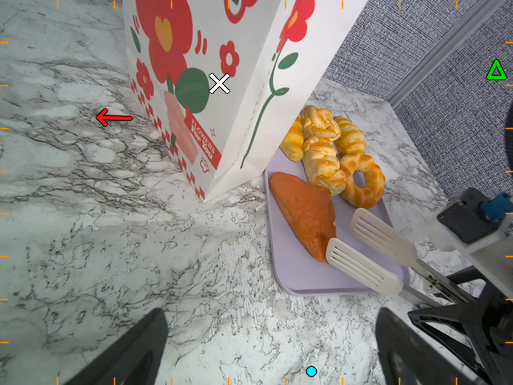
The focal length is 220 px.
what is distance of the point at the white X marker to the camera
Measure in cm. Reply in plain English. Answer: Roughly 17.8 centimeters from the viewpoint.
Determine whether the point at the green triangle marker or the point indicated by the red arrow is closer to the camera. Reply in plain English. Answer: the point indicated by the red arrow
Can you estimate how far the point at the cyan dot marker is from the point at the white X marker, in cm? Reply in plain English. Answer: They're about 29.7 centimeters apart.
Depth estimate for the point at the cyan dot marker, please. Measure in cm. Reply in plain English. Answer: About 24.0 centimeters from the camera.
